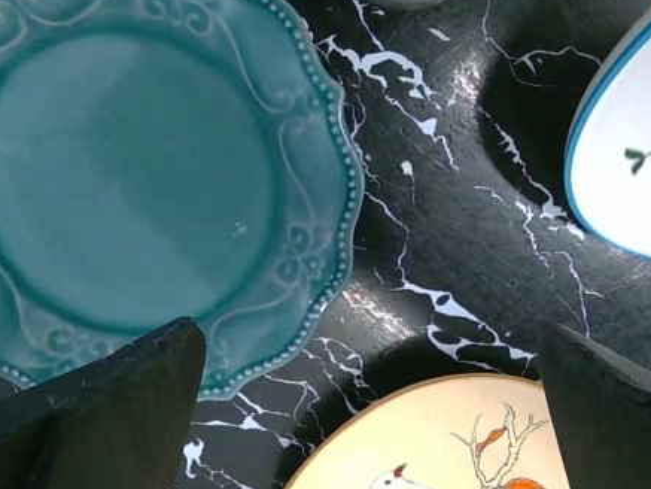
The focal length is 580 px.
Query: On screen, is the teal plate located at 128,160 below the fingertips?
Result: No.
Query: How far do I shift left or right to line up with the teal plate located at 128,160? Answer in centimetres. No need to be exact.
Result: I'd say 11 cm left.
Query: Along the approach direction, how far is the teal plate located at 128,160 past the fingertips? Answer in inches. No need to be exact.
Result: 5 in.
